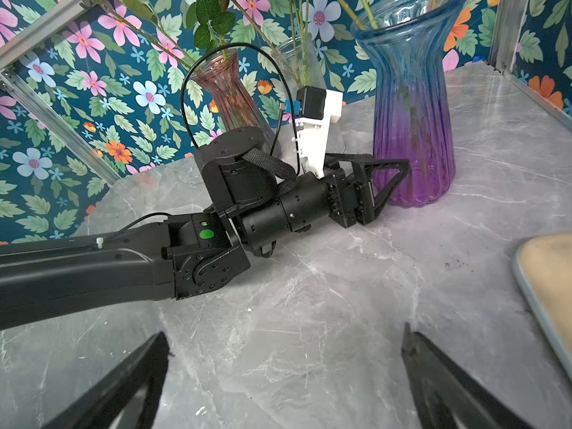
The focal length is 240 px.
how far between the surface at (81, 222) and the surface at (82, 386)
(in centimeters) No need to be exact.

62 centimeters

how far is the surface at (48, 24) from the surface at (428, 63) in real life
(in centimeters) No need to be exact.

82 centimeters

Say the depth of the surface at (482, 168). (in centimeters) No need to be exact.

34 centimeters

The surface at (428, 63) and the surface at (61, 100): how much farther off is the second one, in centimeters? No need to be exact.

48 centimeters

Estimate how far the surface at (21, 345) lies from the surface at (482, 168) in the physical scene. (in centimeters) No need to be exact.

86 centimeters

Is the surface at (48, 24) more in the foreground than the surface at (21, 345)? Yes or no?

no

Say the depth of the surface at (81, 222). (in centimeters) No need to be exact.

80 centimeters

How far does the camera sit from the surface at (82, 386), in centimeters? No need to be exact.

36 centimeters

